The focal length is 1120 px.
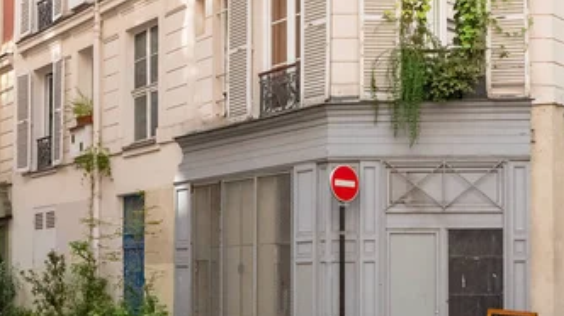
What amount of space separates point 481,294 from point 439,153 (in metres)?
1.73

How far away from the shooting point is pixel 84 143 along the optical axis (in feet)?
63.9

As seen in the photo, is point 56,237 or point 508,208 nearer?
point 508,208

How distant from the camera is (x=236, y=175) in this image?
592 inches

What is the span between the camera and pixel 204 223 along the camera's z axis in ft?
51.8

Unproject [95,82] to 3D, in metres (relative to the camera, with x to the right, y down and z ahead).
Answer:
(-3.09, -1.26, 18.87)

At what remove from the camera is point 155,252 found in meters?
17.0

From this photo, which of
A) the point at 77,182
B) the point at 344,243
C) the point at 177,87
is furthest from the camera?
the point at 77,182

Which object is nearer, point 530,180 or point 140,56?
point 530,180

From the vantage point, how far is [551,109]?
13.2 metres

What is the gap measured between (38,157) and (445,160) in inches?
416

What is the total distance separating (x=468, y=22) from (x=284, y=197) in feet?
10.5

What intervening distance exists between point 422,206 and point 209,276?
3867mm

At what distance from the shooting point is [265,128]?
14.3 meters

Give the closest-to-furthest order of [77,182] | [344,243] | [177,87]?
[344,243], [177,87], [77,182]

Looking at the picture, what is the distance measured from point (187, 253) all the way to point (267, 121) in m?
2.88

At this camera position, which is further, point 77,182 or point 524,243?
point 77,182

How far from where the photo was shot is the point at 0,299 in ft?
71.4

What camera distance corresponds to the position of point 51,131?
69.7 feet

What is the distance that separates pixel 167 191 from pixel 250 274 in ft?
8.29

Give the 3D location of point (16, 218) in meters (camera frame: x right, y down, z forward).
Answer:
(-5.21, 1.19, 22.26)

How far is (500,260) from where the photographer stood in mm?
13013

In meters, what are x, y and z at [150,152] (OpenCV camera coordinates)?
(-2.01, -0.09, 17.22)
